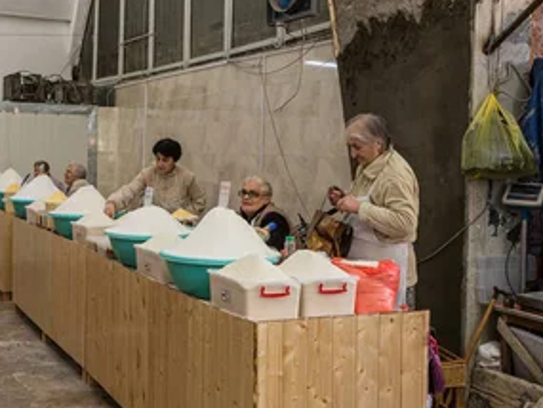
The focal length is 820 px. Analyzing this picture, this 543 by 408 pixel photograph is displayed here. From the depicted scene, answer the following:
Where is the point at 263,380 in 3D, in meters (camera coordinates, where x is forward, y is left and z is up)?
(3.10, 0.03, -0.67)

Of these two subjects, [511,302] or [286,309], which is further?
[511,302]

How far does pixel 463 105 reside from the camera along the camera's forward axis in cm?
507

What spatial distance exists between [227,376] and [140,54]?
338 inches

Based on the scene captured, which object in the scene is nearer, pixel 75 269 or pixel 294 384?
pixel 294 384

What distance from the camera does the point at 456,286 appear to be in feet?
17.0

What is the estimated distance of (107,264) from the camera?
16.2ft

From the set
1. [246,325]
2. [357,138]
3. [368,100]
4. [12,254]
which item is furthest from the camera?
[12,254]

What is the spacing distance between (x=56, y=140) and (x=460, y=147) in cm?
807

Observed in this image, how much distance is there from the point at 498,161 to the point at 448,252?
28.4 inches

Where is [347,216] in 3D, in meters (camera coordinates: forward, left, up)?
(4.38, -0.39, -0.07)

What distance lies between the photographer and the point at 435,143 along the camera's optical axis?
5.31 meters

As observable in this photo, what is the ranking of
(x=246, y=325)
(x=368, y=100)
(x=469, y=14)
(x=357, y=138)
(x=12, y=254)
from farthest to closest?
(x=12, y=254) → (x=368, y=100) → (x=469, y=14) → (x=357, y=138) → (x=246, y=325)

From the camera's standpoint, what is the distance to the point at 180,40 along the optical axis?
10.1 metres

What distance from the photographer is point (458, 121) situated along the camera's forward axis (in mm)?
5125

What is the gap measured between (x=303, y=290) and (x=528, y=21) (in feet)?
8.93

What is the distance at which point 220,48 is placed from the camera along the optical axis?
30.0ft

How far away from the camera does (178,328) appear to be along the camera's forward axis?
12.5ft

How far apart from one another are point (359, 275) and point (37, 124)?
9189 mm

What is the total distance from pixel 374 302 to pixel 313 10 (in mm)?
3354

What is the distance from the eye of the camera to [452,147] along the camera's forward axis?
17.0 ft

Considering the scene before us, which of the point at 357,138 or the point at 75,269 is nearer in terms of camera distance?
the point at 357,138

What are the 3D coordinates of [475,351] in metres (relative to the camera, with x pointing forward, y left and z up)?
(5.08, -1.22, -0.90)
